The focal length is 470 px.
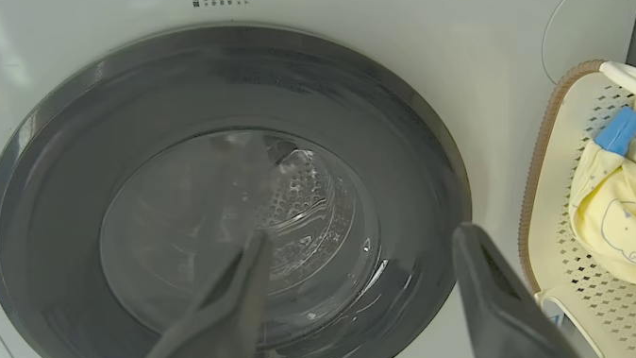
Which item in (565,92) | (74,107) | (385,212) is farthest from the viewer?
(385,212)

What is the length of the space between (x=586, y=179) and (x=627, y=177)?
40 mm

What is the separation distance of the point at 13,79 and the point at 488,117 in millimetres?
428

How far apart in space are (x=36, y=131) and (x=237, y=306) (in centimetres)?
36.0

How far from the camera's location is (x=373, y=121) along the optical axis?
423 millimetres

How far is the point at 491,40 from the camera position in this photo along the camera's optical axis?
44.0 cm

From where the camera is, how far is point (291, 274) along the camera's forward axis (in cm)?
58.8

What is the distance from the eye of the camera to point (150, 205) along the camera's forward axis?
49.4 centimetres

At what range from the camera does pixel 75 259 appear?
0.476m

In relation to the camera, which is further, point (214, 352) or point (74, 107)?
point (74, 107)

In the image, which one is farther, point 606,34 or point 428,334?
point 428,334

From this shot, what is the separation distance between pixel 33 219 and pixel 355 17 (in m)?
0.326

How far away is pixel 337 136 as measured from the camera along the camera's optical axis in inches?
17.62

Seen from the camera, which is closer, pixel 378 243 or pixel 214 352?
pixel 214 352

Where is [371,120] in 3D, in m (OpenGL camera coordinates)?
(0.048, 0.052, -0.423)

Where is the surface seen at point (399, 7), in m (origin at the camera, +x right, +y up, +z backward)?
(0.072, 0.151, -0.412)

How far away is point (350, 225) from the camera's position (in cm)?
56.4

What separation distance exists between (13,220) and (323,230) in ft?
0.993

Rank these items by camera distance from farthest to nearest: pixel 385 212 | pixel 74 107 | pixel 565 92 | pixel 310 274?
pixel 310 274
pixel 385 212
pixel 565 92
pixel 74 107

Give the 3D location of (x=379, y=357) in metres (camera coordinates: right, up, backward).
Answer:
(0.078, -0.226, -0.592)

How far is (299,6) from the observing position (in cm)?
39.9

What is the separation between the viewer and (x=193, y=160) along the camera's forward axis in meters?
0.480

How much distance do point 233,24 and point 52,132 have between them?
0.540ft
